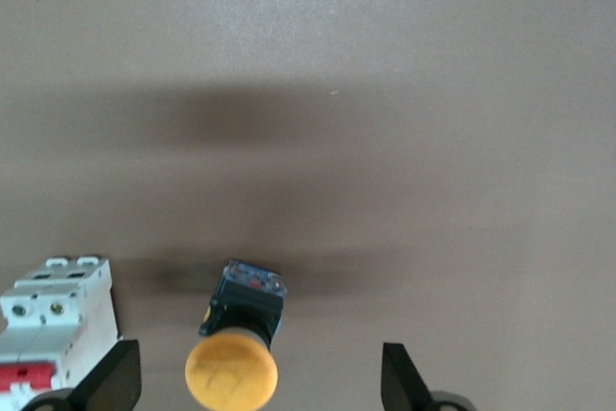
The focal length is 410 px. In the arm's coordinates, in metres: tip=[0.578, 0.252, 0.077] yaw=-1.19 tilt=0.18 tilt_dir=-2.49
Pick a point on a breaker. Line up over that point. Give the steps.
Breaker: pixel (45, 334)
Spot straight below the gripper: (265, 336)
Error right in the picture: about -0.103 m
Error up in the picture: about -0.008 m
Picture right, in the arm's axes = (cos(yaw), sin(yaw)) = (cos(-1.19), sin(-1.19)) = (0.372, -0.928)
Picture up, in the arm's axes = (-sin(yaw), cos(yaw)) = (0.928, 0.372)
Move = error right * picture right + error up * picture up = -0.103 * (0.372, -0.928) + (-0.008) * (0.928, 0.372) = (-0.046, 0.093) m
Target = tip + move = (0.578, 0.252) + (-0.046, 0.093) = (0.532, 0.345) m
Distance to move = sqrt((-0.046)^2 + 0.093^2) = 0.104 m
Lined up already (within 0.02 m)? 0.104 >= 0.02, so no
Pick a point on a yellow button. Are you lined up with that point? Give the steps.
Yellow button: pixel (233, 357)
Spot straight below the gripper: (265, 336)
Error right in the picture: about -0.013 m
Error up in the picture: about -0.003 m
Picture right, in the arm's axes = (cos(yaw), sin(yaw)) = (cos(-1.19), sin(-1.19)) = (0.372, -0.928)
Picture up, in the arm's axes = (-sin(yaw), cos(yaw)) = (0.928, 0.372)
Move = error right * picture right + error up * picture up = -0.013 * (0.372, -0.928) + (-0.003) * (0.928, 0.372) = (-0.008, 0.011) m
Target = tip + move = (0.578, 0.252) + (-0.008, 0.011) = (0.570, 0.263) m
Distance to move = sqrt((-0.008)^2 + 0.011^2) = 0.014 m
Lined up (within 0.02 m)? 0.014 < 0.02, so yes
